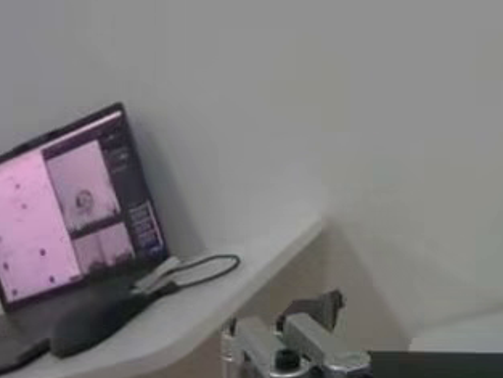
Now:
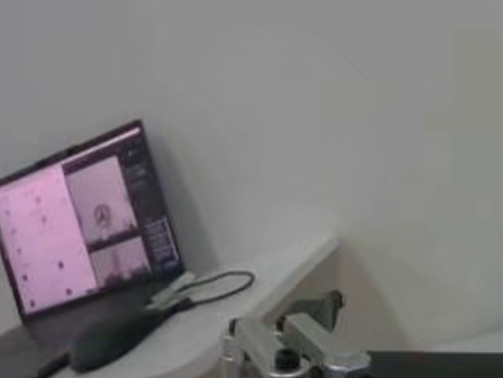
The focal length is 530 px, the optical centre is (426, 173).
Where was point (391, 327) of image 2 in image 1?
[380, 309]
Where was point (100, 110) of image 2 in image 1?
[79, 93]
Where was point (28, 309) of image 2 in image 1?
[10, 298]
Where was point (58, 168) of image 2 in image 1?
[38, 153]
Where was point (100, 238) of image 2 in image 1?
[83, 225]
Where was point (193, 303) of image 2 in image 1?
[178, 286]
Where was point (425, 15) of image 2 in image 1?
out of view
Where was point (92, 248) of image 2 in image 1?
[75, 235]
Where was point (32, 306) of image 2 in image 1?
[14, 294]
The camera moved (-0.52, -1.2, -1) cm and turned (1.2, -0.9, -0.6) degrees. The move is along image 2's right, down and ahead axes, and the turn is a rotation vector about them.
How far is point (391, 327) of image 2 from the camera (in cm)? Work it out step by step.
Match in image 1: (380, 309)
Lens distortion: small
Corrected for the turn = (380, 309) rotated by (-1.2, 0.9, 0.6) degrees = (387, 320)
Shift in y = 320 - 327 = -7 px, too small to triangulate
Estimated depth ~ 78.9 cm
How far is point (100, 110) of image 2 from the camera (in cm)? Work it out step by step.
Match in image 1: (79, 93)
Lens distortion: small
Corrected for the turn = (79, 93) rotated by (-1.2, 0.9, 0.6) degrees = (93, 102)
Shift in y = 102 - 110 = -8 px, too small to triangulate
Estimated depth ~ 82.9 cm
